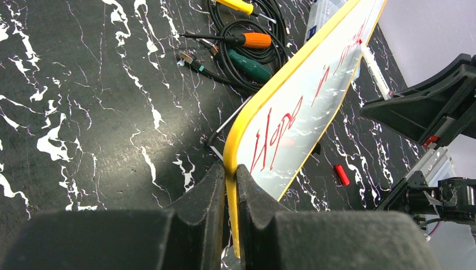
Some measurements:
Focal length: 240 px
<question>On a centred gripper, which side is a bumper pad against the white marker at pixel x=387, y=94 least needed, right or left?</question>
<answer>Left</answer>
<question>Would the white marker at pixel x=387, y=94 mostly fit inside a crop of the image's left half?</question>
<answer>No</answer>
